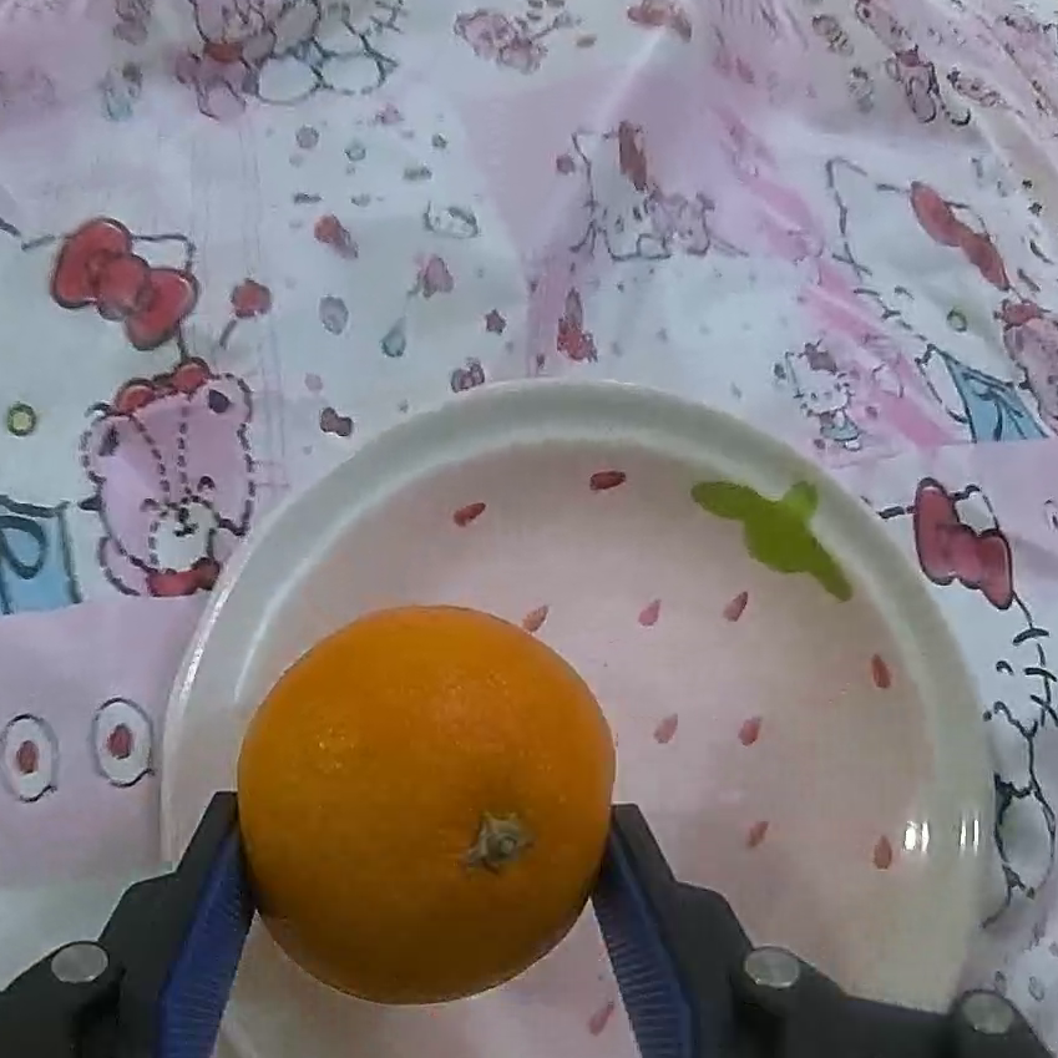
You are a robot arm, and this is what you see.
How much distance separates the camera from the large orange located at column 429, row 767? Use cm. about 9.4 centimetres
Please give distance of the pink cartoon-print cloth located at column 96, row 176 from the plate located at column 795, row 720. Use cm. about 26.5 centimetres
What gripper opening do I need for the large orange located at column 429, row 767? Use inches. about 2.0 inches
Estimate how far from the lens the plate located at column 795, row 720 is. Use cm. about 18.5 centimetres
